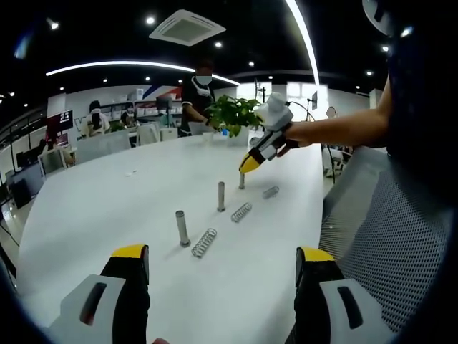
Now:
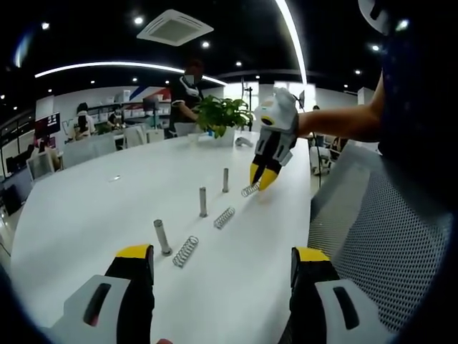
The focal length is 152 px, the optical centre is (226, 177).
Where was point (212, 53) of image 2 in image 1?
[225, 53]
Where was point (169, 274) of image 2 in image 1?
[186, 264]
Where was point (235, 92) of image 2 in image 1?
[248, 92]
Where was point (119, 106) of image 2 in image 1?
[132, 104]
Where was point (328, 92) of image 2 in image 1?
[341, 93]
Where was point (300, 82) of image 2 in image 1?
[313, 82]
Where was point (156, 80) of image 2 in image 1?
[169, 79]
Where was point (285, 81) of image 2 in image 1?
[297, 81]
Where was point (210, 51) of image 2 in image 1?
[223, 52]
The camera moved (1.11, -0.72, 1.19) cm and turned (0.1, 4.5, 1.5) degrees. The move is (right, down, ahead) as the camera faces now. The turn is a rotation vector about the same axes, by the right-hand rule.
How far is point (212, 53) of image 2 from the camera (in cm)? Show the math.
In image 1: (225, 53)
Lens distortion: too large to triangulate
Depth by eye ≈ 302.3 cm
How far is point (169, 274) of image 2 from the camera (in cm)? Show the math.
In image 1: (186, 264)
Lens distortion: too large to triangulate
Depth by eye ≈ 15.7 cm
